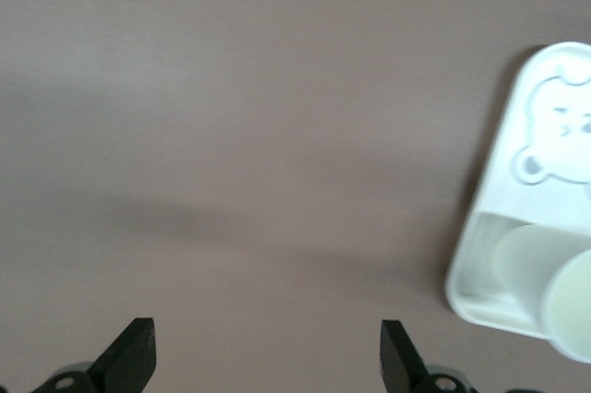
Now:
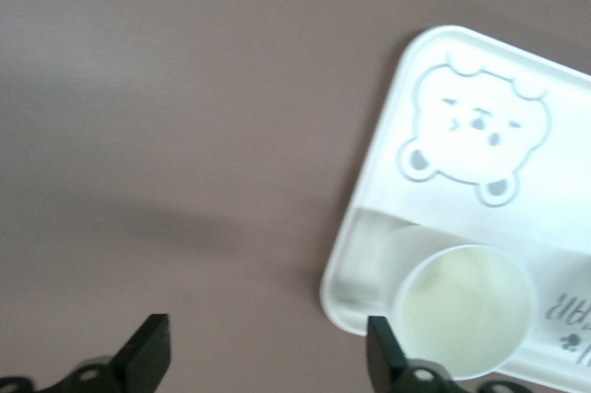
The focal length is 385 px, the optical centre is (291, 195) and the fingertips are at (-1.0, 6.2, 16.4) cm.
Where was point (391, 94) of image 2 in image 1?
[507, 108]
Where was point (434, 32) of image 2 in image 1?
[550, 49]
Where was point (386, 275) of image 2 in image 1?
[512, 271]
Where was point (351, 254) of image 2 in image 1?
[472, 251]
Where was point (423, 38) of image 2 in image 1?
[539, 55]
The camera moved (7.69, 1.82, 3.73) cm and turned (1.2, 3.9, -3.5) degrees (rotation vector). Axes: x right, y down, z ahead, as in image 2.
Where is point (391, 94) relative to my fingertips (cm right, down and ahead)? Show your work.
Same point in image 1: (507, 108)
Lens distortion: small
Without the rotation = (507, 108) rotated by (-1.2, -3.9, 3.5) degrees = (477, 131)
Disparity in x = 477 - 391 = 86 px
Pixels from centre = 477 - 291 = 186 px
Depth = (focal length * move right - pixels from centre * move ahead) / disparity = (385 * 7.69 - 186 * 3.73) / 86 = (2960.65 - 693.78) / 86 = 2266.87 / 86 = 26.4 cm
Right of the camera = (x - centre x) * depth / focal length = (391 - 291) * 26.4 / 385 = 6.9 cm
Down from the camera = (y - centre y) * depth / focal length = (94 - 195) * 26.4 / 385 = -6.9 cm
Offset = (right, down, depth) - fingertips = (6.9, -6.9, 26.4) - (-1.0, 6.2, 16.4) = (7.9, -13.1, 10.0) cm
If I closed now, would that point be between the fingertips? no
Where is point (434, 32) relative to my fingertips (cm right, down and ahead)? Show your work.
Same point in image 1: (550, 49)
Lens distortion: small
Without the rotation = (550, 49) rotated by (-1.2, -3.9, 3.5) degrees = (520, 79)
Disparity in x = 520 - 434 = 86 px
Pixels from centre = 520 - 291 = 229 px
Depth = (focal length * move right - pixels from centre * move ahead) / disparity = (385 * 7.69 - 229 * 3.73) / 86 = (2960.65 - 854.17) / 86 = 2106.48 / 86 = 24.5 cm
Right of the camera ≈ 9.2 cm
Down from the camera ≈ -10.5 cm
Offset = (right, down, depth) - fingertips = (9.2, -10.5, 24.5) - (-1.0, 6.2, 16.4) = (10.2, -16.7, 8.1) cm
If I closed now, would that point be between the fingertips? no
